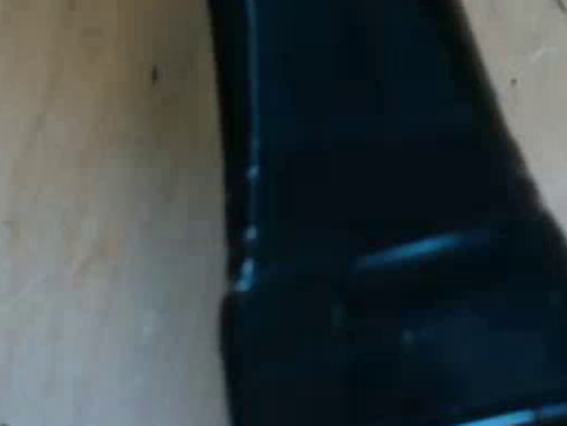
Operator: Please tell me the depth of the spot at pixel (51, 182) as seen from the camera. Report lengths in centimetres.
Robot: Its depth is about 27.0 cm.
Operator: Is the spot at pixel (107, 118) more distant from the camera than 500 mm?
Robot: no
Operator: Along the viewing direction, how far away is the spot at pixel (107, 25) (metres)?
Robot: Somewhere near 0.286 m.
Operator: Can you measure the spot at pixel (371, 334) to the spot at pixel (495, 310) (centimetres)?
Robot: approx 0.8 cm
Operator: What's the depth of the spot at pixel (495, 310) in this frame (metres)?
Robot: Depth: 0.087 m.
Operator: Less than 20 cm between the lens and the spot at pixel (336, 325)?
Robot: yes
